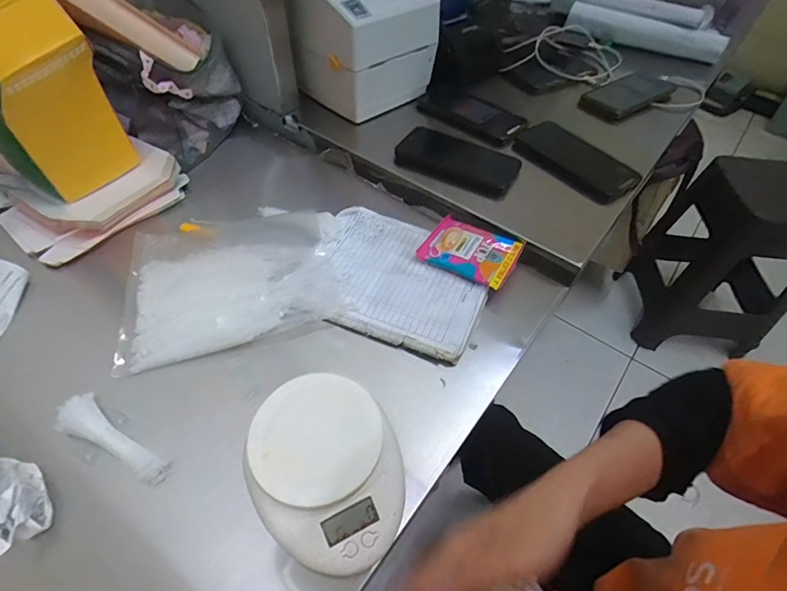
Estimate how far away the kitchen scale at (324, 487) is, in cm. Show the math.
Opposite edges: (327, 372), (327, 575)
True span ~ 16.2 cm
Apparent span = 575 - 372 = 203 px
Focal length ~ 420 px
Distance from the camera = focal length * true span / apparent span = 420 * 16.2 / 203 = 33.5 cm
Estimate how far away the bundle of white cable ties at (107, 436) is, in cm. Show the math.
Opposite edges: (61, 405), (170, 468)
True span ~ 10.4 cm
Apparent span = sqrt((170 - 61)**2 + (468 - 405)**2) = 126 px
Distance from the camera = focal length * true span / apparent span = 420 * 10.4 / 126 = 34.7 cm
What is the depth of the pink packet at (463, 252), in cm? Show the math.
Opposite edges: (429, 234), (513, 268)
True span ~ 10.8 cm
Apparent span = sqrt((513 - 429)**2 + (268 - 234)**2) = 91 px
Distance from the camera = focal length * true span / apparent span = 420 * 10.8 / 91 = 49.8 cm
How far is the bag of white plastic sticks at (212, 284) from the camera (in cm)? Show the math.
Opposite edges: (117, 338), (339, 288)
True span ~ 25.0 cm
Apparent span = sqrt((339 - 117)**2 + (338 - 288)**2) = 228 px
Distance from the camera = focal length * true span / apparent span = 420 * 25.0 / 228 = 46.1 cm
